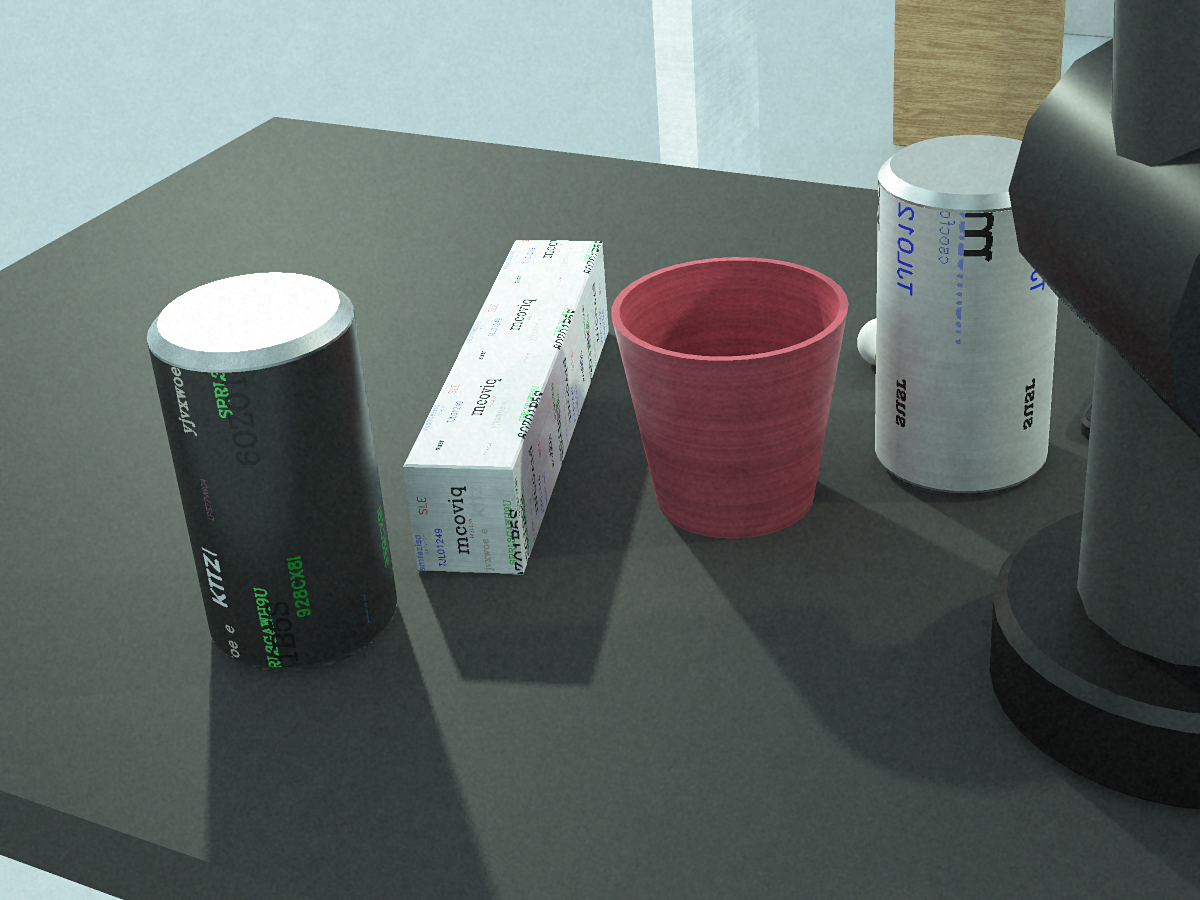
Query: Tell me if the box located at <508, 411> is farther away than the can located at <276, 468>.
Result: yep
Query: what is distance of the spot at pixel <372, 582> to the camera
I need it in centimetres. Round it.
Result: 61 centimeters
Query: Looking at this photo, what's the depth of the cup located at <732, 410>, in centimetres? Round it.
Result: 62 centimeters
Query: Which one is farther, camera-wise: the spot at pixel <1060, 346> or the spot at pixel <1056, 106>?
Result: the spot at pixel <1060, 346>
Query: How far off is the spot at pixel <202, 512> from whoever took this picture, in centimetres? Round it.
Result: 58 centimeters
